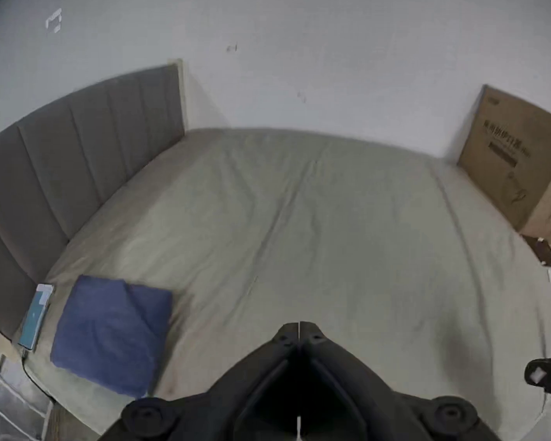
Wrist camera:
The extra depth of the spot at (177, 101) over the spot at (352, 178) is 8.9 in.
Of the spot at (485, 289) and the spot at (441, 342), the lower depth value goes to the spot at (441, 342).
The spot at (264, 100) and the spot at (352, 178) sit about 23.7 in from each other.
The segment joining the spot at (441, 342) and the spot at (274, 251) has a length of 13.9 in.
